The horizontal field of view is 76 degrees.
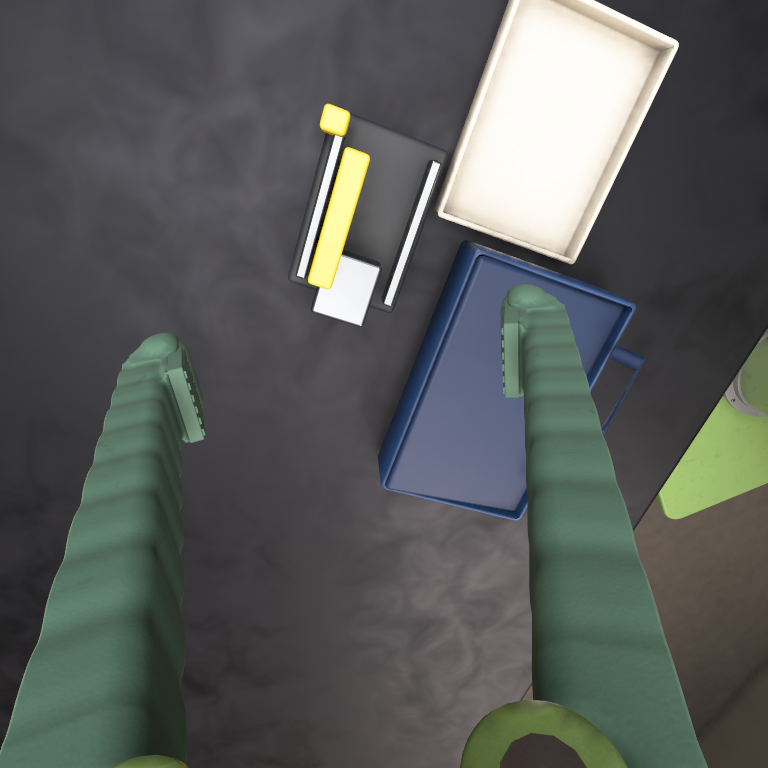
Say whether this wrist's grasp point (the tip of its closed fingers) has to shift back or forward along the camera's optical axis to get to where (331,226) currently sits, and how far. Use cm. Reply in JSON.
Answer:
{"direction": "forward", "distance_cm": 10.8}

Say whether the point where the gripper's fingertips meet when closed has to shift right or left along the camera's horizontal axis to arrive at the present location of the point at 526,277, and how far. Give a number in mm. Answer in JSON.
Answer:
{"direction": "right", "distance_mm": 123}

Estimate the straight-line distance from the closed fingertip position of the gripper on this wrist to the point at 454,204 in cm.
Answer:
21.3

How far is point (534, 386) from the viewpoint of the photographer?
5.69 inches

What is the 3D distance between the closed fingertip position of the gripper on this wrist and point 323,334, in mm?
201

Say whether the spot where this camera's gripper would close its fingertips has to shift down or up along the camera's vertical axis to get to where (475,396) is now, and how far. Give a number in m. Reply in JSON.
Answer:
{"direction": "down", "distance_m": 0.026}

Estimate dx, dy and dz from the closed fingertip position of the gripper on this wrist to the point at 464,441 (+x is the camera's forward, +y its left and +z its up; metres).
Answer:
(0.191, -0.085, -0.065)

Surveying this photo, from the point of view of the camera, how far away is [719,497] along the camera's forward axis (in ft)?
3.178

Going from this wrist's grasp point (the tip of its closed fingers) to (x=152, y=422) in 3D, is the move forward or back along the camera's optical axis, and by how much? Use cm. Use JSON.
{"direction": "back", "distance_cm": 7.8}

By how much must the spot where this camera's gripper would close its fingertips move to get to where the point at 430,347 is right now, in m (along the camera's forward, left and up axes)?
(0.171, -0.054, 0.014)

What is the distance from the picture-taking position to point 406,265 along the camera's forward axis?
0.394 m

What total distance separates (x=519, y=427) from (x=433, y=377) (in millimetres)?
96

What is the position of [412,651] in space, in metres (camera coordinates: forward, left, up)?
(0.598, -0.035, -0.324)

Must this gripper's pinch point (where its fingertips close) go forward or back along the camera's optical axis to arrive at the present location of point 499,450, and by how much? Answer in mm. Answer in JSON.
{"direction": "forward", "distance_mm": 201}

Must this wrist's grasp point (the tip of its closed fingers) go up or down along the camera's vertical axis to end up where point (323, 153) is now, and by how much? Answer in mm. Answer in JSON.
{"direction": "up", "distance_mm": 151}

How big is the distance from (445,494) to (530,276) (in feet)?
0.665

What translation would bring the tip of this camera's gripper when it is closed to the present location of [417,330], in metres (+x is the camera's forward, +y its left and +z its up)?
(0.200, -0.046, 0.031)

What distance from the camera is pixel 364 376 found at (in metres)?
0.447

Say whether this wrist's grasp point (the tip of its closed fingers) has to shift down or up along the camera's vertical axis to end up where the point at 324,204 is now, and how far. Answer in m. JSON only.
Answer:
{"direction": "up", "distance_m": 0.113}

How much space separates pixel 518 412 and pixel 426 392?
8.5 cm
